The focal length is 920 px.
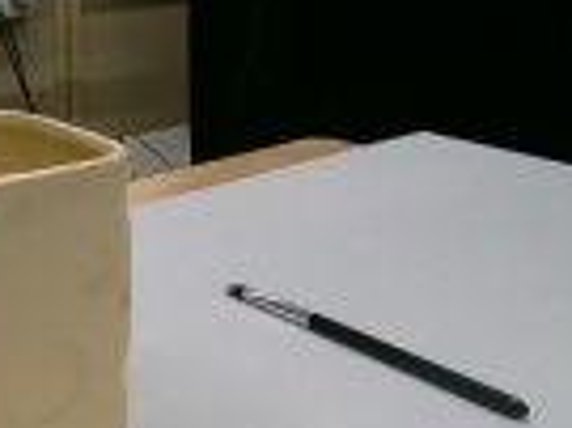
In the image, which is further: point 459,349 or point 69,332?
point 459,349

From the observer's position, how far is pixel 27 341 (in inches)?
9.83

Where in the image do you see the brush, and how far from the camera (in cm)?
(383, 353), 39.4 cm

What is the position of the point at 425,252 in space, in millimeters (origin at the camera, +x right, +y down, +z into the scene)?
(73, 22, 524)

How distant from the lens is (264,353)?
392mm

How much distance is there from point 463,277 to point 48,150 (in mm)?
258

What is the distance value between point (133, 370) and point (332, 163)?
360mm

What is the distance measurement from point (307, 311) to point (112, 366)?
0.164 meters

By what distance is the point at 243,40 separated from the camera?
1.672 metres

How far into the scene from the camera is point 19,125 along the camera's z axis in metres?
0.307

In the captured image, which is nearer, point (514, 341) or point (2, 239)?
point (2, 239)

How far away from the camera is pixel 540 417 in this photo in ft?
1.185

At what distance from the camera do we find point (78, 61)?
5.920ft

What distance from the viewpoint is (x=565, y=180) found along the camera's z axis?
67.9 centimetres

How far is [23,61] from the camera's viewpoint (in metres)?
1.703

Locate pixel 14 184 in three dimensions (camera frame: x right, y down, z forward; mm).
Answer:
(-71, -8, 236)

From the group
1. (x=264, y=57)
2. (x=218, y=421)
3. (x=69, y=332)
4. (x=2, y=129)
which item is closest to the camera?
(x=69, y=332)

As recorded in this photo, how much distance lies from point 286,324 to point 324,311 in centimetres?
2.5
